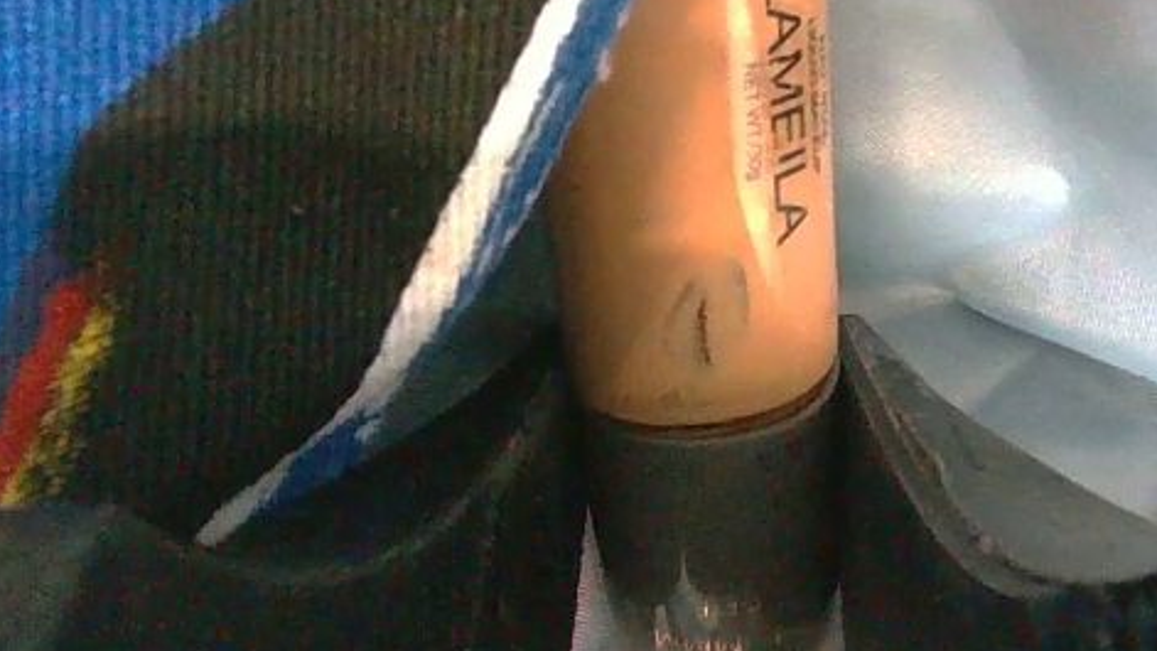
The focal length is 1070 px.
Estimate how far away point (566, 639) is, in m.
0.109
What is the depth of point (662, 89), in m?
0.092
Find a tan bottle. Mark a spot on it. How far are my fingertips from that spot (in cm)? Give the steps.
Where the fingertips would meet: pixel (711, 332), depth: about 14.9 cm
Tan bottle: pixel (689, 190), depth: about 9.6 cm
Forward = object depth - fingertip depth = 9.6 - 14.9 = -5.3 cm
Right of the fingertips: about -0.2 cm
Down from the fingertips: about -1.9 cm
Straight-line distance = sqrt(forward^2 + right^2 + down^2) = sqrt((-5.3)^2 + (-0.2)^2 + (-1.9)^2) = 5.6 cm
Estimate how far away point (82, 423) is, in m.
0.061
